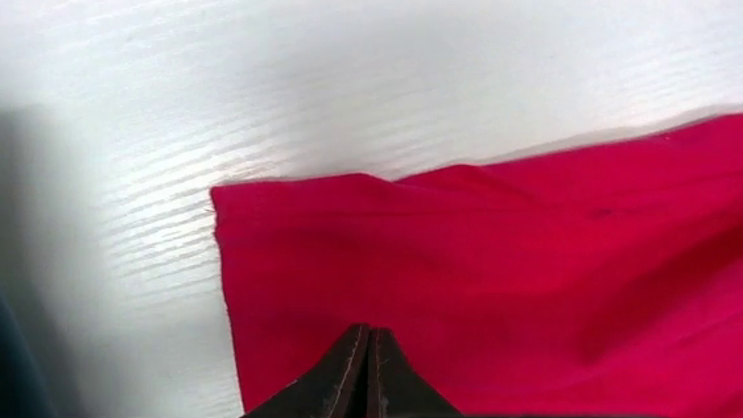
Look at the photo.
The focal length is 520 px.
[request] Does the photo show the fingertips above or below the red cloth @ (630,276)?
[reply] Below
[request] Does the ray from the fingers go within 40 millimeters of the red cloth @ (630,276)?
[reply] No
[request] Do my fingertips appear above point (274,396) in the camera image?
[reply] Yes
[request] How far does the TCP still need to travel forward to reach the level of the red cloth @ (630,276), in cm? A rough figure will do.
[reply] 3
